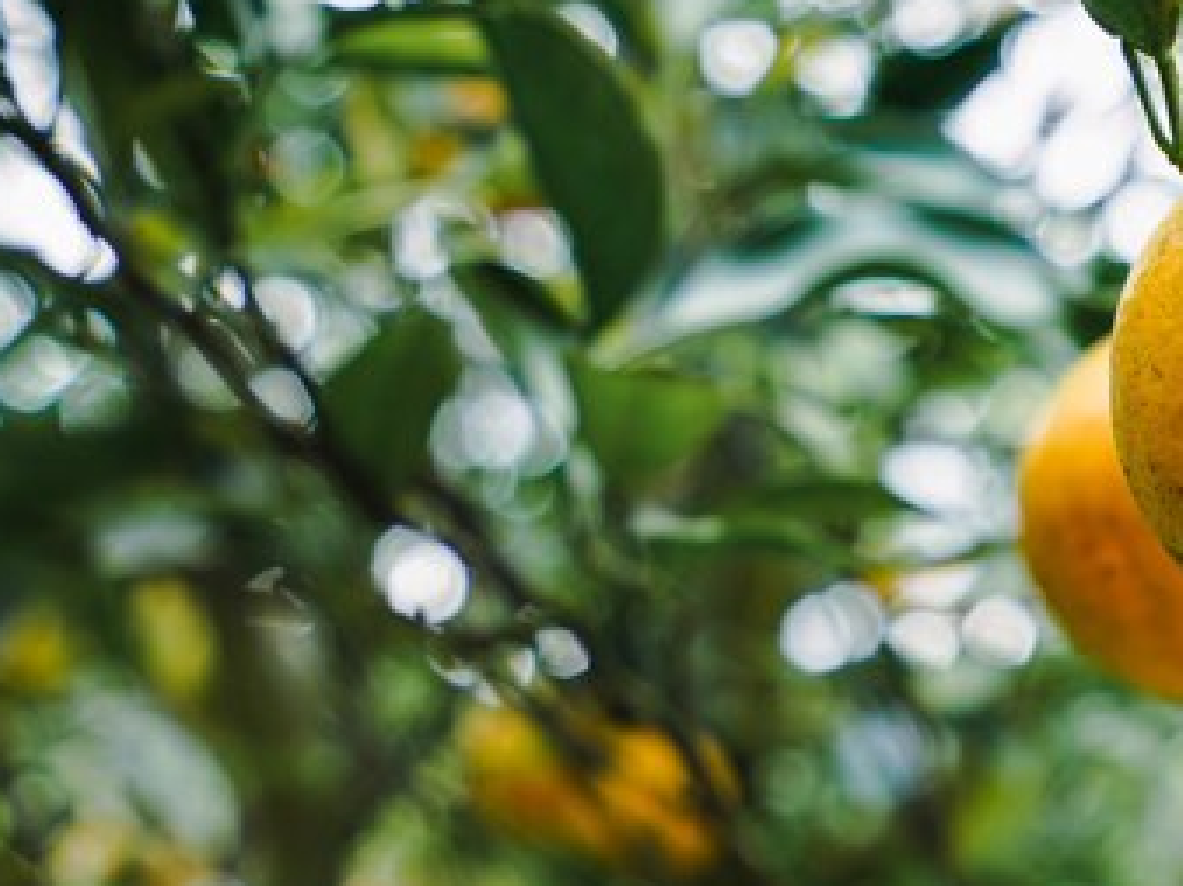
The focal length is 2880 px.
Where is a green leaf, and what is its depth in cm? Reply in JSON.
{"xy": [852, 257], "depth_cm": 48.5}
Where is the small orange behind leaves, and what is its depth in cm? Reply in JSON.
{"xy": [1128, 565], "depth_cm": 44.0}
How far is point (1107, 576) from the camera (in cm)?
44.2
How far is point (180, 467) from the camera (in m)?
0.639
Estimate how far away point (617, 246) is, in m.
0.488
